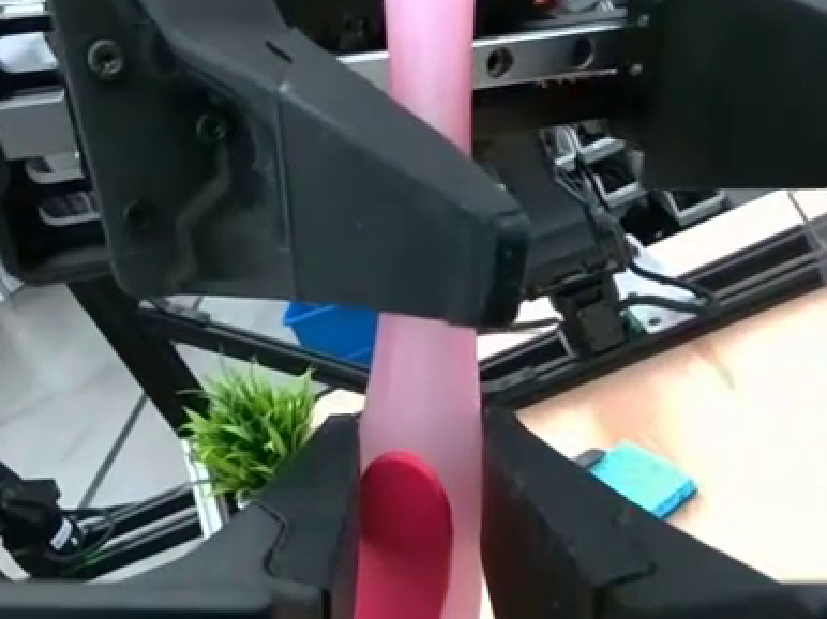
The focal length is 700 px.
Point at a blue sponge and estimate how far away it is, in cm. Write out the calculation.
Location: (633, 470)
Endpoints: (605, 452), (682, 503)
Size in the image = √((682 - 605)² + (503 - 452)²) = 92 px
Physical size ≈ 6.5 cm
Depth = focal length · physical size / size in the image = 700 · 6.5 / 92 = 49.5 cm
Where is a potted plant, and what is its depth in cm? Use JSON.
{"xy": [253, 425], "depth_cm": 55.2}
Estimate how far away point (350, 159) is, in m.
0.077
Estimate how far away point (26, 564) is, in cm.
71.1
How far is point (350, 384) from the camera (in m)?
0.603
